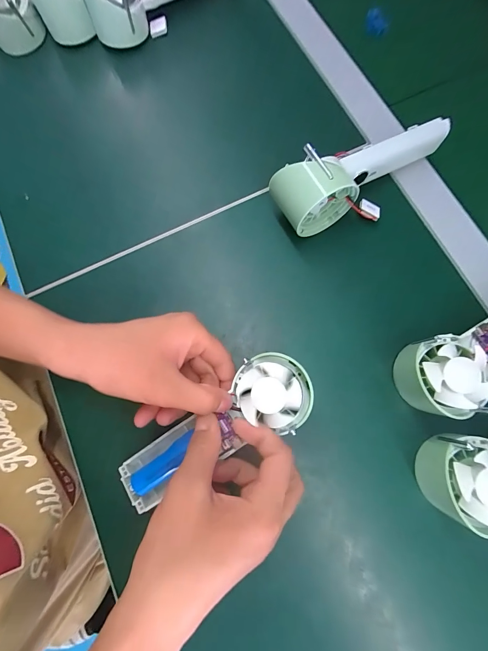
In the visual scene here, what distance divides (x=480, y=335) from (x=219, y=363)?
0.209 m

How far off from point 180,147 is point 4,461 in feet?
1.633

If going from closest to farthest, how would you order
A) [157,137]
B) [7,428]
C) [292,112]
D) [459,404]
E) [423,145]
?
1. [459,404]
2. [7,428]
3. [423,145]
4. [292,112]
5. [157,137]

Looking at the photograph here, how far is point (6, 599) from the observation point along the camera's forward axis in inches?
6.56

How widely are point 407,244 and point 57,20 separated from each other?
1.592 ft

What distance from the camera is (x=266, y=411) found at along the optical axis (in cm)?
22.5

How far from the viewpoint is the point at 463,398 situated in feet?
0.724

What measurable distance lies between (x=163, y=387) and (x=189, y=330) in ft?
0.150

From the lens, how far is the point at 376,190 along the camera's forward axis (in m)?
0.307

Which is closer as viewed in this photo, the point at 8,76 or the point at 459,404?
the point at 459,404

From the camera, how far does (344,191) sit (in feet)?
0.890

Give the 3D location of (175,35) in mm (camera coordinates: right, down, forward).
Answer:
(-88, -370, 392)

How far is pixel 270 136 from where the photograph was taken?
1.544 feet

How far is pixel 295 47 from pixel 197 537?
477 mm

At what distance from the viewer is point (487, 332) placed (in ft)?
0.797

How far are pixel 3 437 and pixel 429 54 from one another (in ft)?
2.833

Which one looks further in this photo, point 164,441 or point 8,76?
point 8,76

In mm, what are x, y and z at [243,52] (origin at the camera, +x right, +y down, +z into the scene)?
(-1, -366, 412)

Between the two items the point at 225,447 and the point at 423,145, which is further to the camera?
the point at 423,145

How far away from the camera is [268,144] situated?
0.483 m

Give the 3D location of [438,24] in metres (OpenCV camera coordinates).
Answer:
(0.320, -0.494, 0.505)

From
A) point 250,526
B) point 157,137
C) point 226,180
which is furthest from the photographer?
point 226,180

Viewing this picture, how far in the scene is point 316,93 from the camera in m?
0.362
